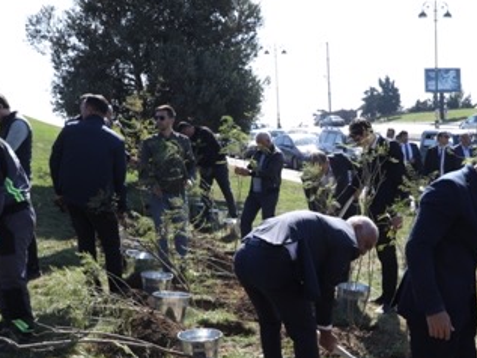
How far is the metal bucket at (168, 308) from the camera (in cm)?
733.6
